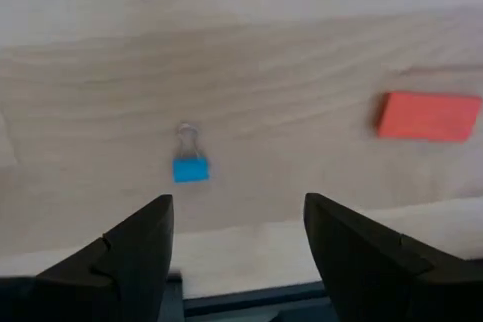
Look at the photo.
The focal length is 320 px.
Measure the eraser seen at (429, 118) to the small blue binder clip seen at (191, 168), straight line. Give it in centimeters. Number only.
10.6
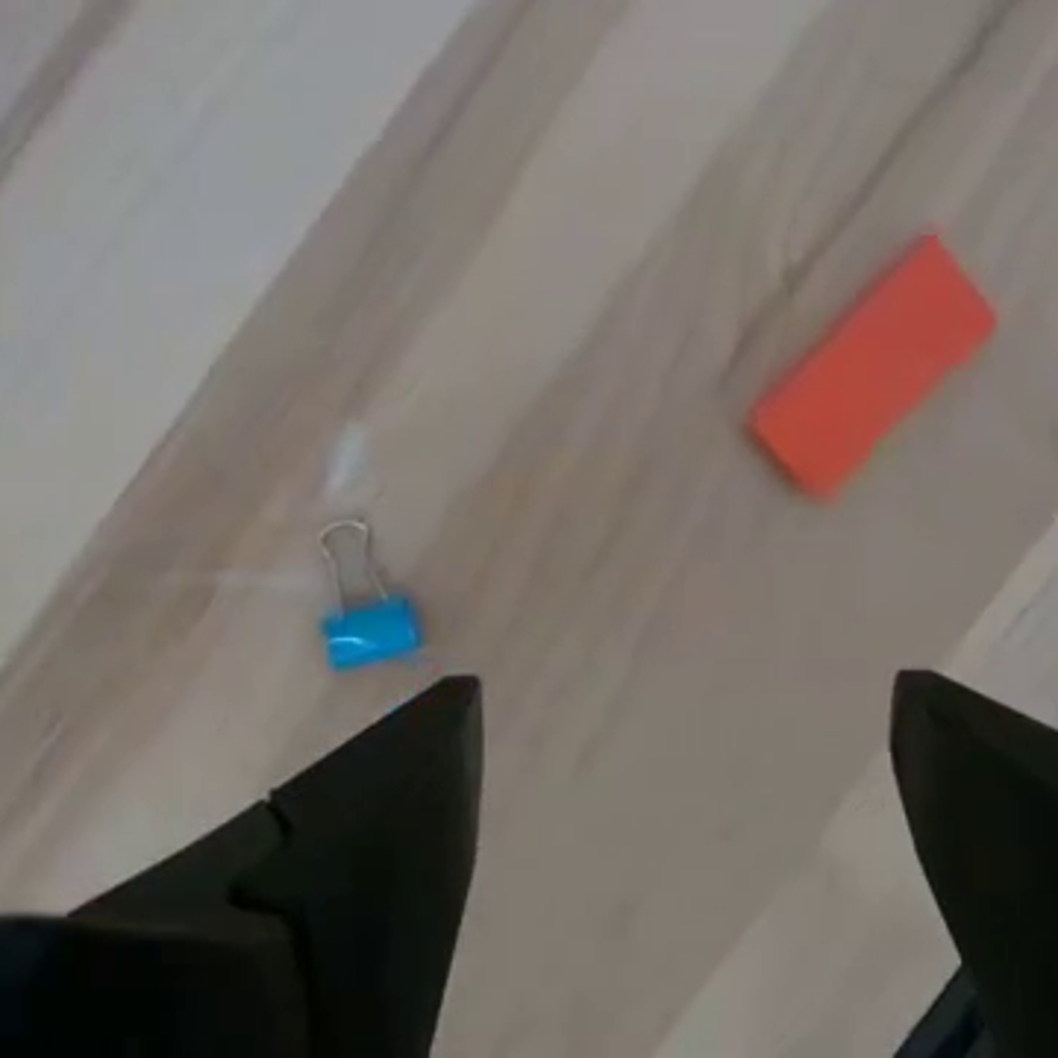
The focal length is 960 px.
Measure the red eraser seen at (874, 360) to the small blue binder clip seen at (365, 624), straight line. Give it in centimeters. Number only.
9.9
